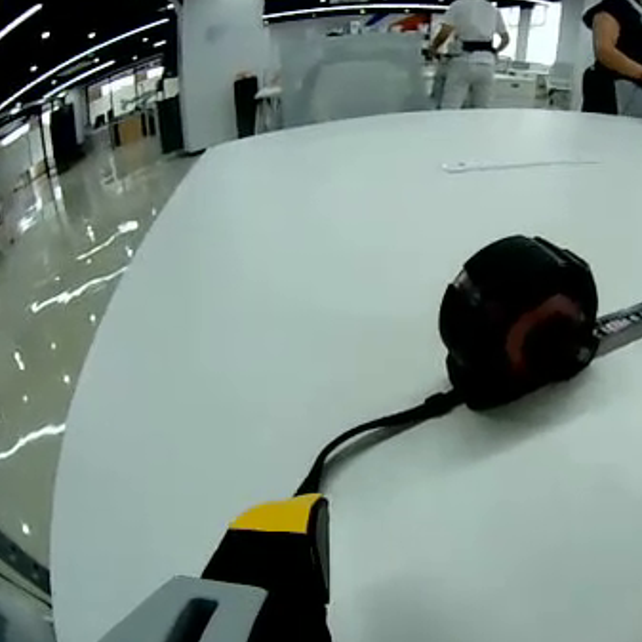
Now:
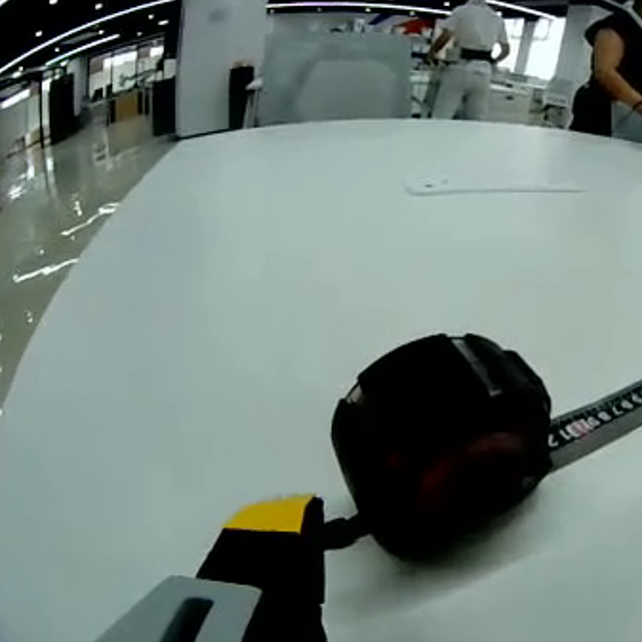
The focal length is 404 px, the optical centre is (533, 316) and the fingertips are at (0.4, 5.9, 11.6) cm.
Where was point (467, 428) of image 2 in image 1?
[545, 287]
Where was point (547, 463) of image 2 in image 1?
[595, 343]
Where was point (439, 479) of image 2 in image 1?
[522, 330]
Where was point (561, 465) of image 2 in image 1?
[603, 353]
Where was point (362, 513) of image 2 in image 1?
[457, 387]
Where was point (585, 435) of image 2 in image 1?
[621, 330]
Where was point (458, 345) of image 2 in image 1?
[531, 240]
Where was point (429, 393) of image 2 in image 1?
[515, 266]
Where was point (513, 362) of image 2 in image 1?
[569, 254]
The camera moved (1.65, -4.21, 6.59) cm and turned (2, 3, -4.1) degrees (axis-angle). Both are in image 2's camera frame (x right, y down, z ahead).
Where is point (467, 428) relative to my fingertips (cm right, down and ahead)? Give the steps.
In image 1: (545, 287)
Lens distortion: small
With the camera's turn undone = (545, 287) rotated by (-2, -3, 4.1) degrees = (525, 301)
Shift in y = 301 - 428 = -127 px
Pixels from centre = 301 - 316 = -15 px
Depth = (focal length * move down - pixels from centre * move ahead) / shift = (404 * (-4.21) - (-15) * 6.59) / (-127) = (-1700.84 - (-98.85)) / (-127) = -1601.99 / (-127) = 12.6 cm
Right of the camera = (x - centre x) * depth / focal length = (467 - 533) * 12.6 / 404 = -2.1 cm
Down from the camera = (y - centre y) * depth / focal length = (428 - 316) * 12.6 / 404 = 3.5 cm
From the fingertips = (right, down, depth) - fingertips = (-2.1, 3.5, 12.6) - (0.4, 5.9, 11.6) = (-2.5, -2.4, 1.0) cm
Between the fingers? no
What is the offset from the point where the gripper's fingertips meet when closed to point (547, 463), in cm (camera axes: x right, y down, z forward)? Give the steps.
In image 1: (595, 343)
Lens distortion: small
With the camera's turn undone = (595, 343) rotated by (-2, -3, 4.1) degrees = (571, 361)
Shift in y = 361 - 463 = -102 px
Pixels from centre = 361 - 316 = 45 px
Depth = (focal length * move down - pixels from centre * move ahead) / shift = (404 * (-4.21) - 45 * 6.59) / (-102) = (-1700.84 - 296.55) / (-102) = -1997.39 / (-102) = 19.6 cm
Right of the camera ~ 0.7 cm
Down from the camera ~ 7.5 cm
From the fingertips = (right, down, depth) - fingertips = (0.7, 7.5, 19.6) - (0.4, 5.9, 11.6) = (0.3, 1.6, 8.0) cm
Between the fingers? no
